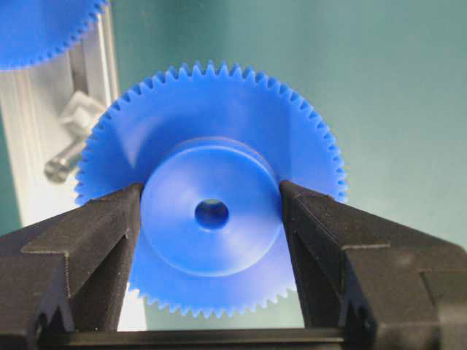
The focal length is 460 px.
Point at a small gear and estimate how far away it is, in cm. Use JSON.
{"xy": [211, 211], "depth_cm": 17.2}
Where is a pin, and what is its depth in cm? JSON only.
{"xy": [65, 162], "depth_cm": 27.1}
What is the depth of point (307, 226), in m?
0.127
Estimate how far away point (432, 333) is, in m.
0.073
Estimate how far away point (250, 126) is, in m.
0.166
